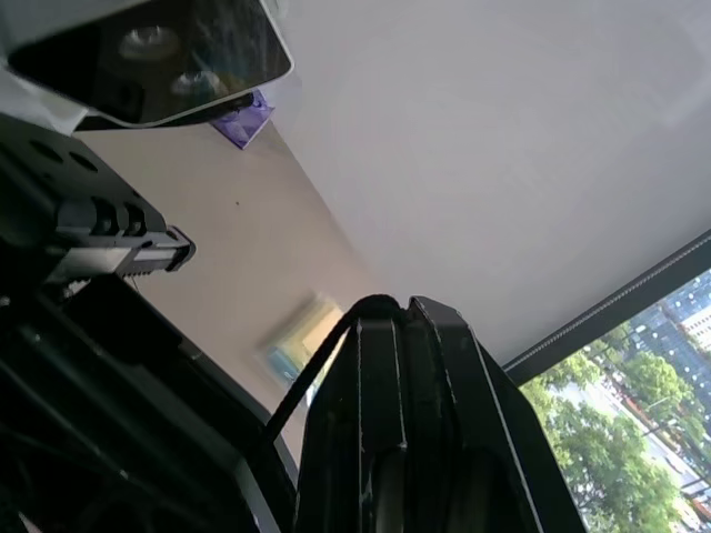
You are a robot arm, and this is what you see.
Question: From where this photo was taken, how far away is the surface at x=421, y=431?
A: 63mm B: 130mm C: 31mm
Answer: A: 63mm

Question: Work out how much farther the surface at x=552, y=173 lies from the camera than the surface at x=183, y=443 does.
A: 462mm B: 680mm
Answer: B: 680mm

Question: Let me know the depth of the surface at x=94, y=229.
A: 93mm B: 55mm
Answer: A: 93mm

Question: Which one is more distant from the lens: the surface at x=290, y=301 or the surface at x=479, y=388?
A: the surface at x=479, y=388 B: the surface at x=290, y=301
Answer: B: the surface at x=290, y=301

Question: Could you work out the distance between the surface at x=552, y=173 and the surface at x=94, y=229?
A: 460mm B: 792mm
Answer: B: 792mm

Question: Along the viewing direction, how far away is the surface at x=156, y=500?
A: 74mm B: 48mm
Answer: A: 74mm

Question: How much is the distance from the surface at x=183, y=443 to the surface at x=290, y=301?
A: 419mm B: 272mm
Answer: A: 419mm

